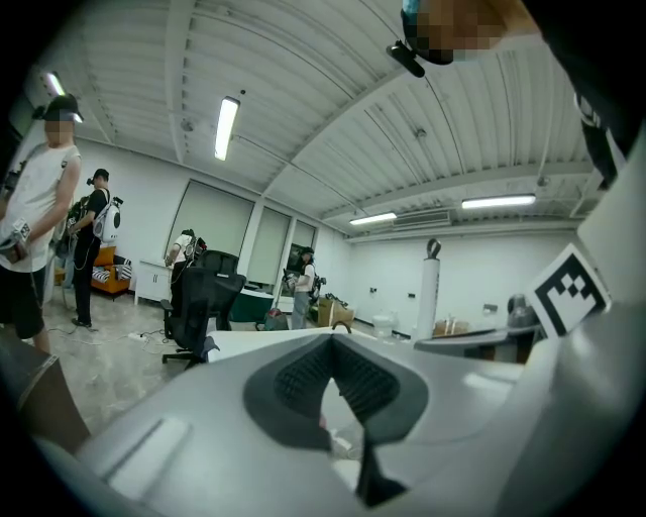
Distance of the spot at column 397, row 168 from the lens?
194 cm

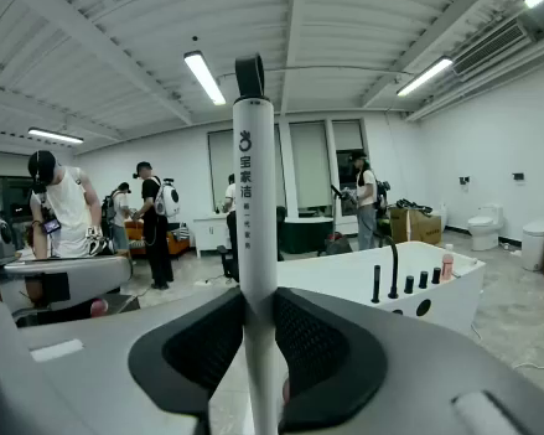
Distance of the spot at column 184, row 190 from the lens?
353 cm

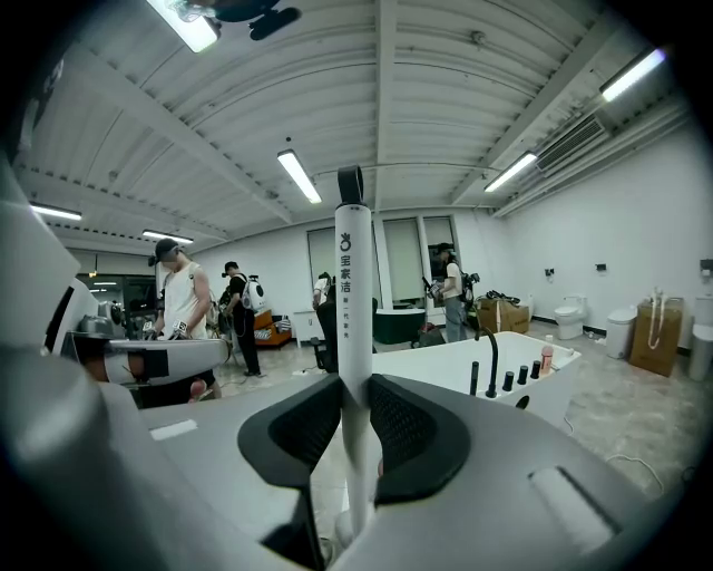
Distance of the spot at column 299, row 250 from the lens?
353 cm

